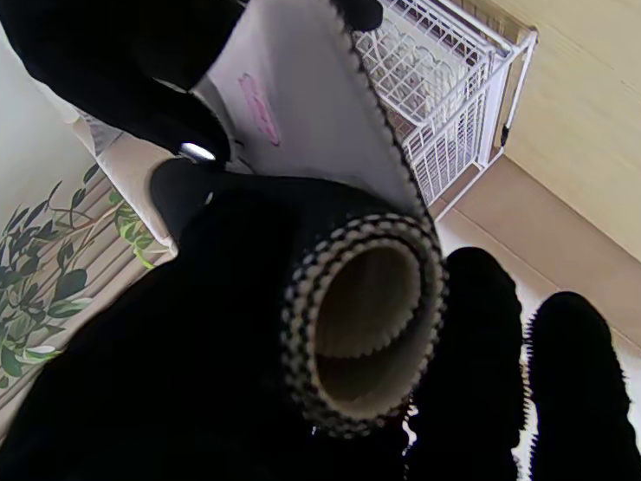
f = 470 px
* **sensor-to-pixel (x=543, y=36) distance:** 32 cm
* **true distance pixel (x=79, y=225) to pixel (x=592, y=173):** 61 cm
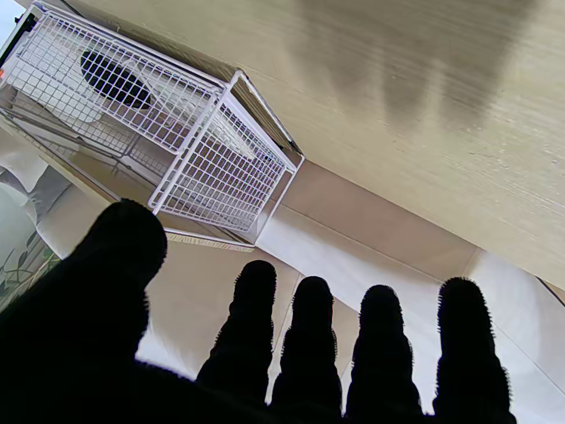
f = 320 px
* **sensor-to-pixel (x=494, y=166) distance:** 19 cm
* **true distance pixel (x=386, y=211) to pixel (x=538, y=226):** 25 cm
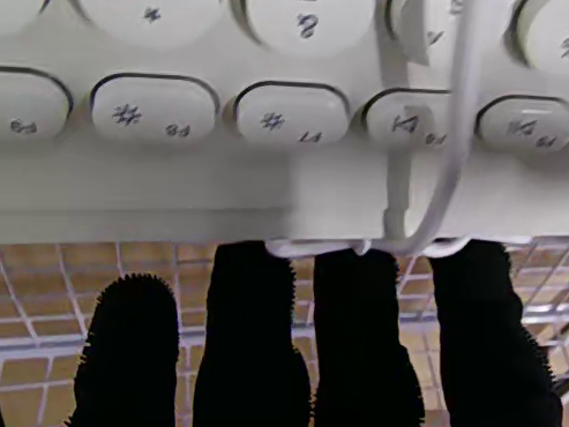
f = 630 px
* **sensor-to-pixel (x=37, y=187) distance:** 10 cm
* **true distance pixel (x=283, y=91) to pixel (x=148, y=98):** 2 cm
